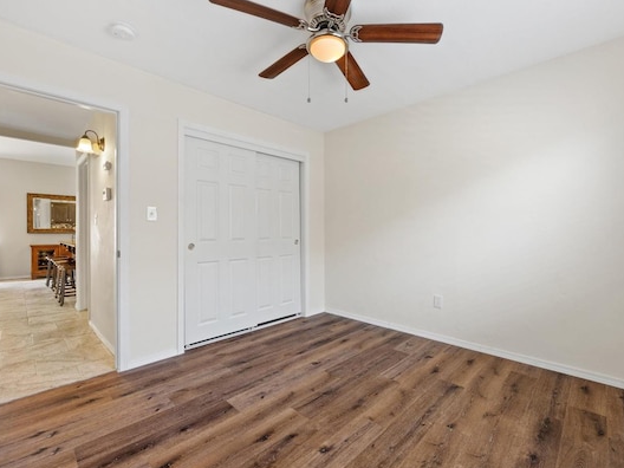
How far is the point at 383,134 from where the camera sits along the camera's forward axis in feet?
11.2

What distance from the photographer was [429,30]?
154cm

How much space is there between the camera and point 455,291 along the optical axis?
2.84 metres

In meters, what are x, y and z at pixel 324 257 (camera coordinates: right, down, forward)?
(0.18, 0.31, 4.08)

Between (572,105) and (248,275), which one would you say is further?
(248,275)

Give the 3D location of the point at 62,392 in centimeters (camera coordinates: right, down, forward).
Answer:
(-169, 108, 218)

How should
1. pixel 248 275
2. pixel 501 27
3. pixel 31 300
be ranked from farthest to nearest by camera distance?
pixel 31 300
pixel 248 275
pixel 501 27

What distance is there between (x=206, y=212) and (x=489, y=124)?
2.74 m

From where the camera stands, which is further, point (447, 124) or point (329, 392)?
point (447, 124)

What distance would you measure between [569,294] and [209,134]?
3.37 meters

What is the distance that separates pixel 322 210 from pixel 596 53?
2937mm

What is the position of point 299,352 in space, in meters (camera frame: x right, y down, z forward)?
(-0.10, 1.07, 2.74)

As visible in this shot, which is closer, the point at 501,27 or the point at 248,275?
the point at 501,27

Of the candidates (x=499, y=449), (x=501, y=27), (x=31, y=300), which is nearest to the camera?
(x=499, y=449)

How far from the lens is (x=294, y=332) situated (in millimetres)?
3287

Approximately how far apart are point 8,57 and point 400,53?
8.51ft

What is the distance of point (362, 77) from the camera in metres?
2.09

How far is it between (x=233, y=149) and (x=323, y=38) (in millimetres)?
1828

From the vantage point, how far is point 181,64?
8.09ft

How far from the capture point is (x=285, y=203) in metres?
3.77

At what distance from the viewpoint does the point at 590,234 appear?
2106mm

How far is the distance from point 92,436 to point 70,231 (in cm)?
787

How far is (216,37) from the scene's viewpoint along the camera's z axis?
6.97ft
